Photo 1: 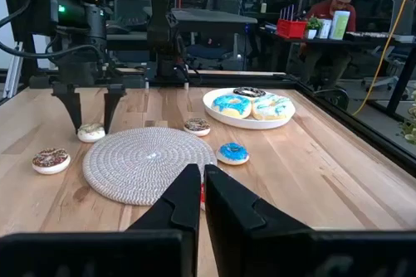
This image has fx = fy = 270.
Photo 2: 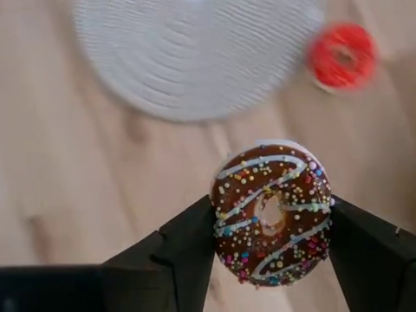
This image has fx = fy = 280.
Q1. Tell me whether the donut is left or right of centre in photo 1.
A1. left

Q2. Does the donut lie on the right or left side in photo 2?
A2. right

